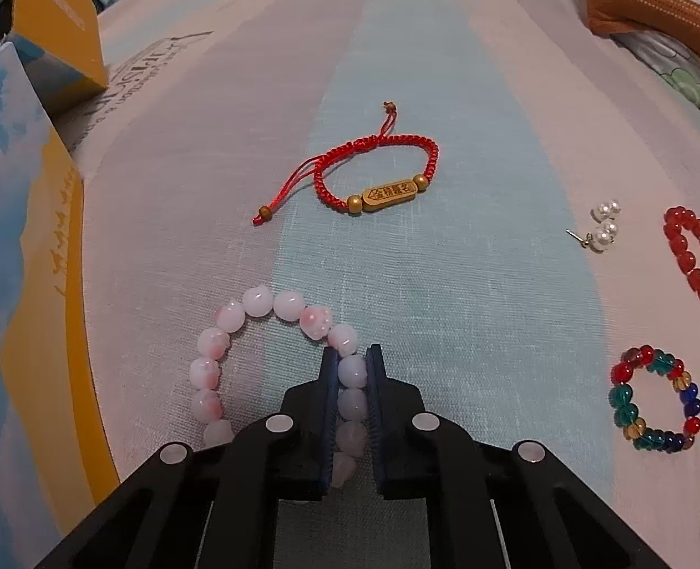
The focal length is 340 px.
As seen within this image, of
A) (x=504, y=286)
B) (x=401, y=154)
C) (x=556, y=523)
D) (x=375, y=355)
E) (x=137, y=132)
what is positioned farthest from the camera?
(x=137, y=132)

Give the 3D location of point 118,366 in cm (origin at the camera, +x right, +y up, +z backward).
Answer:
(-9.8, -3.5, -11.7)

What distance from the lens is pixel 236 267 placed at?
0.138 m

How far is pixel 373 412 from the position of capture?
0.085 meters

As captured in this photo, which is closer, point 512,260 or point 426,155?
point 512,260

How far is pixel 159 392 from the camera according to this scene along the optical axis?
0.113 m

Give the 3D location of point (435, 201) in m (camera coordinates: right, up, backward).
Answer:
(0.041, 0.040, -0.156)

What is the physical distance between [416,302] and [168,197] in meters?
0.136

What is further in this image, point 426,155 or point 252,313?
point 426,155

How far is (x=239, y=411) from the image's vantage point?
0.109m

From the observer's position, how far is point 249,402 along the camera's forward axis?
111 millimetres

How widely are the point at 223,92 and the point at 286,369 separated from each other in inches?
8.38

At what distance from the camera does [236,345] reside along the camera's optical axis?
12.1 cm

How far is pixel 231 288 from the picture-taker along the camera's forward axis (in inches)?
5.23

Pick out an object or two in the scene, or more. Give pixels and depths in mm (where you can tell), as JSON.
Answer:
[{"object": "striped bedsheet", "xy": [464, 303], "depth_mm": 130}, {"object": "pink-and-white bead bracelet", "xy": [242, 345]}, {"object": "orange striped cushion", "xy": [686, 3]}, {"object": "gold tag", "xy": [390, 195], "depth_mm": 150}]

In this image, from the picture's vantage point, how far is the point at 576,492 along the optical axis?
49 mm

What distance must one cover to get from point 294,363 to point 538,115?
0.245 metres

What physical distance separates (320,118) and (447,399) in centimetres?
17.1
